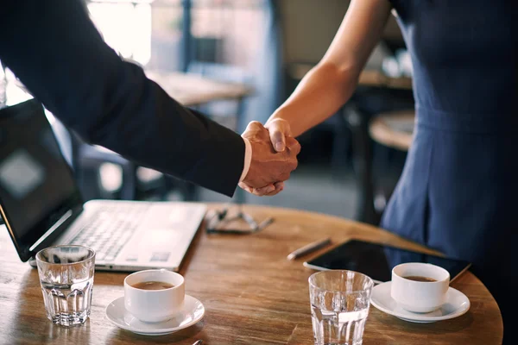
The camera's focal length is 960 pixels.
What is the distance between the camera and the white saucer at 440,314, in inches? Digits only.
55.0
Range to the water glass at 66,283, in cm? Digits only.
136.1
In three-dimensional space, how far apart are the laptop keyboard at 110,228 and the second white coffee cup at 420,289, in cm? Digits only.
61.2
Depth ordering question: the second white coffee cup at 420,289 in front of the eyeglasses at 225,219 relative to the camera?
yes
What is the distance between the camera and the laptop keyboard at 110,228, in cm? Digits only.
173.1
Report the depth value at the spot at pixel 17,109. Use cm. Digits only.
165.2
